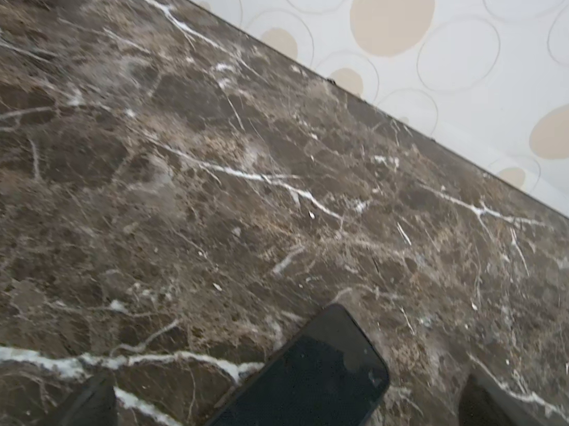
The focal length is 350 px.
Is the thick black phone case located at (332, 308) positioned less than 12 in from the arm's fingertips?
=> Yes
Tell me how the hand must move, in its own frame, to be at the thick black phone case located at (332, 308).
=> 1.7 in to the right / 4.6 in down / 6.3 in forward
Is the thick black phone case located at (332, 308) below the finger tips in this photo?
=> No
